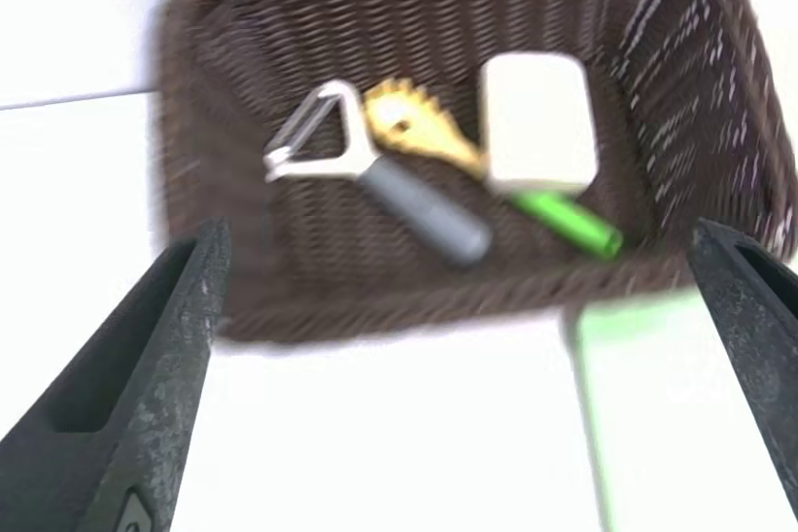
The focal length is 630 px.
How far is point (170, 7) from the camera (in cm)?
33.4
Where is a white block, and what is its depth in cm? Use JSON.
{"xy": [537, 122], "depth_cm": 36.5}
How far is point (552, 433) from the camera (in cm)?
36.3
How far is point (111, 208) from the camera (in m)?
0.422
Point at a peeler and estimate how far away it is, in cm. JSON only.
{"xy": [369, 171], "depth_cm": 38.6}
